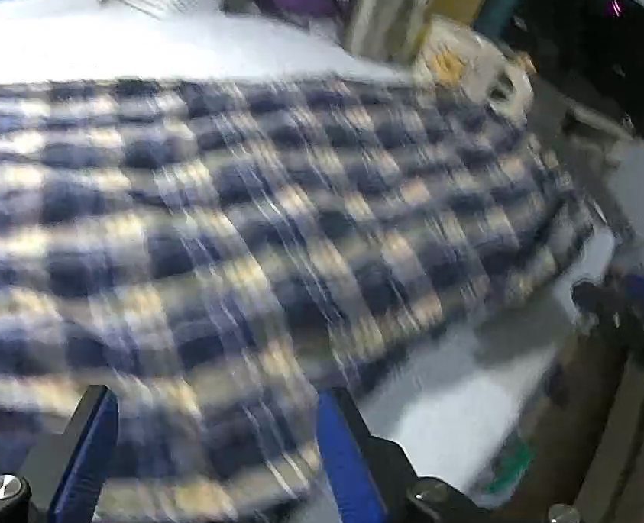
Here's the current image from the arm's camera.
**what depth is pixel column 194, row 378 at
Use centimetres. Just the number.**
16.3

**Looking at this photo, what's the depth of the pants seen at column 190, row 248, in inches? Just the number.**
7.9

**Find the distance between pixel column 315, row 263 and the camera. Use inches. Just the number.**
8.3

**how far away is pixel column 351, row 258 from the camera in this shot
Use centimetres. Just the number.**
22.2

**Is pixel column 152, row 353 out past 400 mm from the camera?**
Nope

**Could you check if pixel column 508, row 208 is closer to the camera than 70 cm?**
Yep

